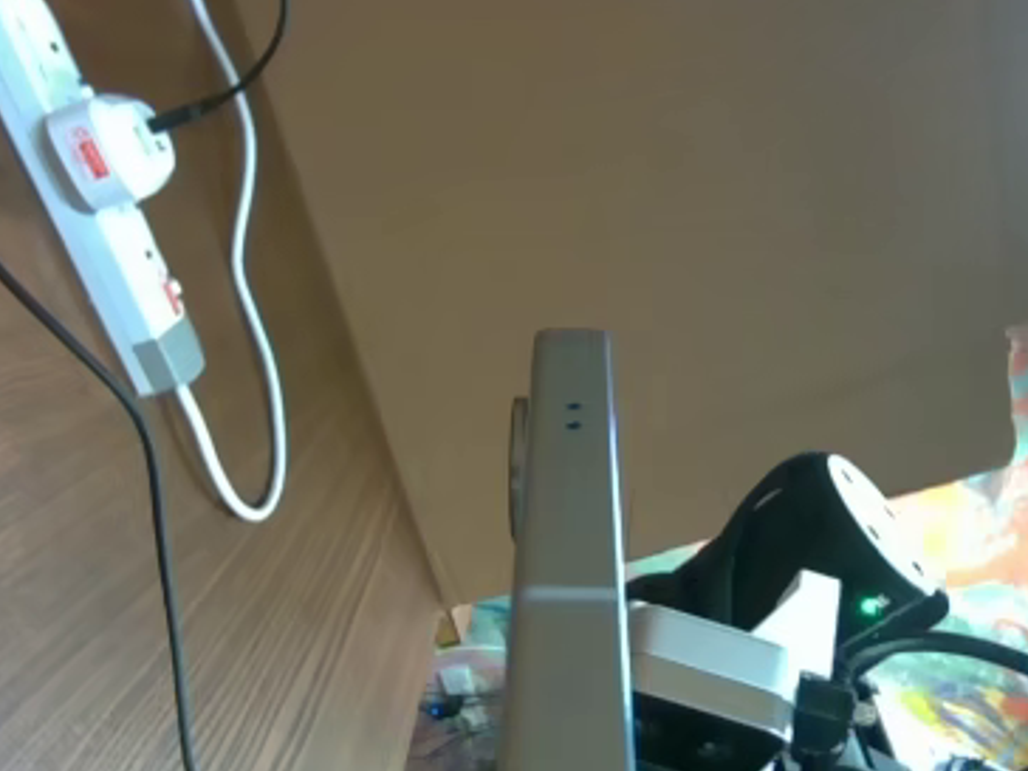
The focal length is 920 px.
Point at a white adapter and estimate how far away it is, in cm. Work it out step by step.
Location: (94, 156)
Opposite edges: (46, 204), (167, 144)
Size in pixels = sqrt((167 - 46)^2 + (204 - 144)^2) = 135 px
Real size: about 6.6 cm
Depth = focal length * real size / size in pixels = 920 * 6.6 / 135 = 45.0 cm
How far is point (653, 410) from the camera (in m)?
0.957
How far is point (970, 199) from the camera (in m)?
0.874
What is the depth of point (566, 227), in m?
0.877
